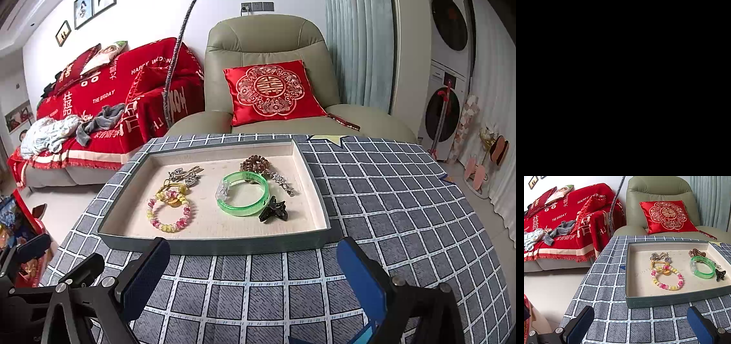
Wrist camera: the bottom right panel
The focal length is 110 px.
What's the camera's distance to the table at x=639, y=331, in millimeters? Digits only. 151
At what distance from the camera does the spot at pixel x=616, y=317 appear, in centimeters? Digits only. 18.0
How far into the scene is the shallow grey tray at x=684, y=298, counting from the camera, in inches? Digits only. 6.7
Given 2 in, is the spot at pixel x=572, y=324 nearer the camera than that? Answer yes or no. no
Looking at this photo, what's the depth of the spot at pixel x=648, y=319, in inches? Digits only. 6.6
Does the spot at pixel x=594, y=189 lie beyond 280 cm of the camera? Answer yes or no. no
